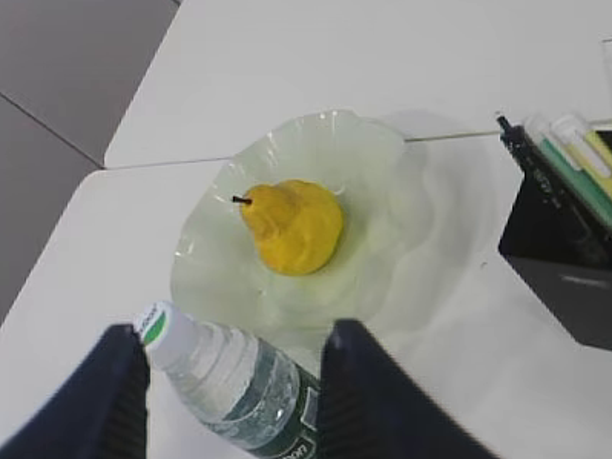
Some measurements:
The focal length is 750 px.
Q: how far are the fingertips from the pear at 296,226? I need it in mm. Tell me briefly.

roughly 439 millimeters

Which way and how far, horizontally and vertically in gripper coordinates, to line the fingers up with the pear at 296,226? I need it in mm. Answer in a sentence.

You'd move 59 millimeters to the right and 185 millimeters down.

